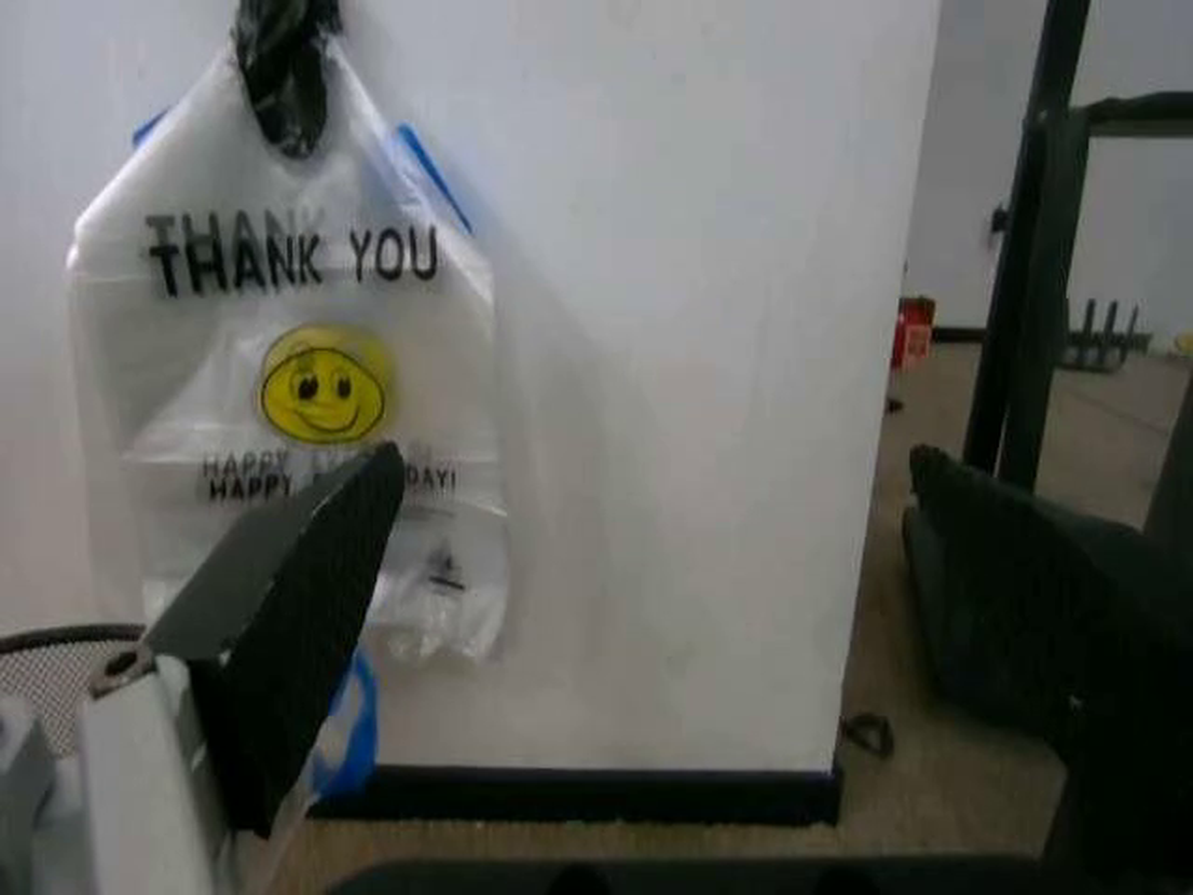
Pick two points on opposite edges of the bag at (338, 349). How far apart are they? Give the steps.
True size ≈ 31.7 cm
Endpoints: (76, 365), (493, 341)
Size in pixels = sqrt((493 - 76)^2 + (365 - 341)^2) = 418 px
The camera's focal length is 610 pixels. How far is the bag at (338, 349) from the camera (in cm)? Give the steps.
Distance from the camera = focal length * true size / size in pixels = 610 * 31.7 / 418 = 46.3 cm
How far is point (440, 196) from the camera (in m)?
0.45
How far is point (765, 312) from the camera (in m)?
0.53
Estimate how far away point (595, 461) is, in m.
0.56
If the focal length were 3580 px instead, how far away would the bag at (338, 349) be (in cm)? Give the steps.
Distance from the camera = focal length * true size / size in pixels = 3580 * 31.7 / 418 = 271.5 cm
